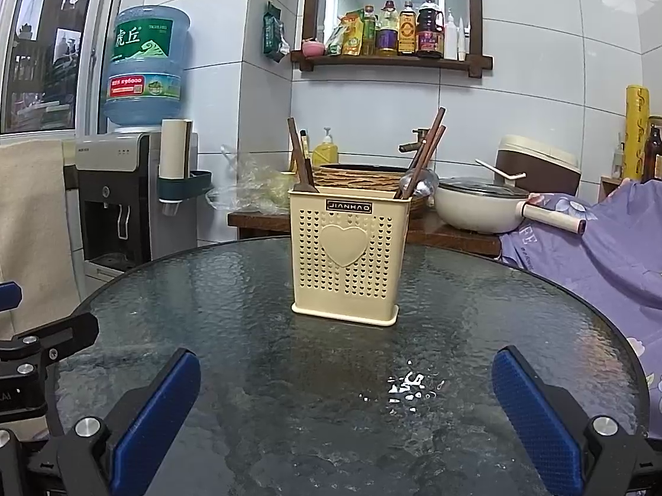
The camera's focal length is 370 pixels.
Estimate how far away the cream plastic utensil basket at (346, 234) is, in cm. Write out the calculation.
True size ≈ 13.3 cm
Edges: (292, 248), (402, 260)
Apparent size = √((402 - 292)² + (260 - 248)²) = 111 px
Distance from the camera = focal length × true size / apparent size = 370 × 13.3 / 111 = 44.3 cm
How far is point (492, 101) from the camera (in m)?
1.227
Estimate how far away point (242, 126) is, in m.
1.093
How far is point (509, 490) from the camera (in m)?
0.192
